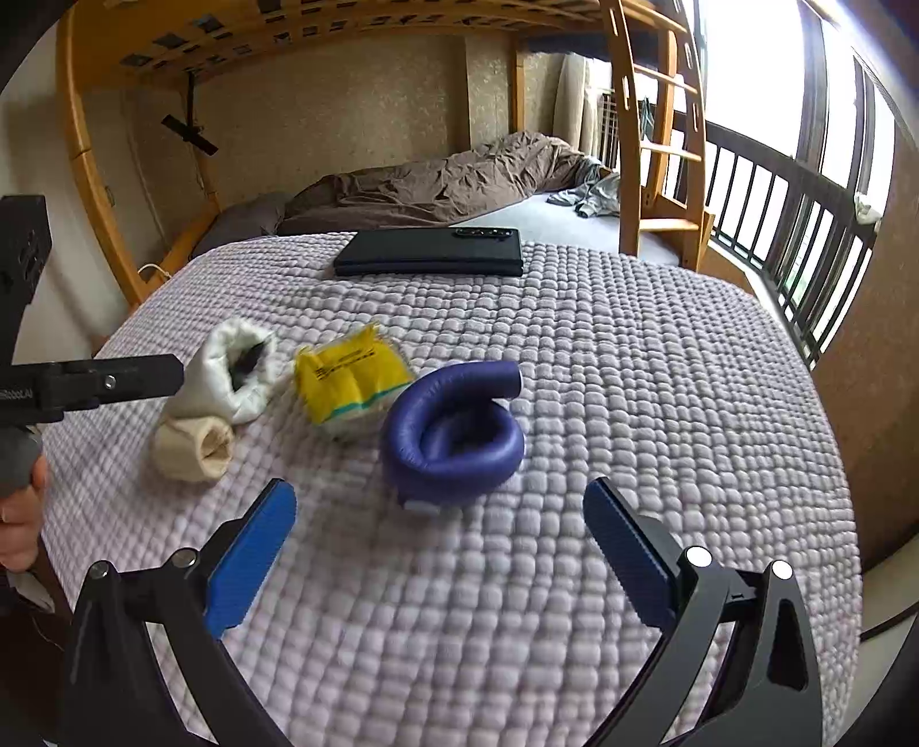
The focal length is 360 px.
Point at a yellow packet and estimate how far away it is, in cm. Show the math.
Position in the image: (349, 377)
Endpoints: (299, 395), (403, 358)
Size in the image = sqrt((403 - 299)^2 + (395 - 358)^2) = 110 px
Physical size ≈ 5.8 cm
Distance = focal length * physical size / size in the image = 360 * 5.8 / 110 = 19.0 cm
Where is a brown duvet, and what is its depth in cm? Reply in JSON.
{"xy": [464, 185], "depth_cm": 149.2}
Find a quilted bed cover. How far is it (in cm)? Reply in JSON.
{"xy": [486, 623], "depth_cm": 11.2}
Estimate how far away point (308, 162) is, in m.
1.771
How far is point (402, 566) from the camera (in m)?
0.131
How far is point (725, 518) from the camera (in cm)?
12.3
